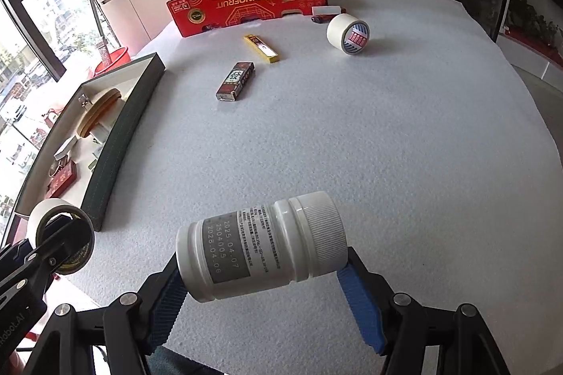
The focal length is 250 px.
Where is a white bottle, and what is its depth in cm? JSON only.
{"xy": [257, 248], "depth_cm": 9.4}
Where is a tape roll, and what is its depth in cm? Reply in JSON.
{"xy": [353, 36], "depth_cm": 28.3}
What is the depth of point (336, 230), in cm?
9.7
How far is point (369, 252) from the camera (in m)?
0.17
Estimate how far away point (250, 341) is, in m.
0.15
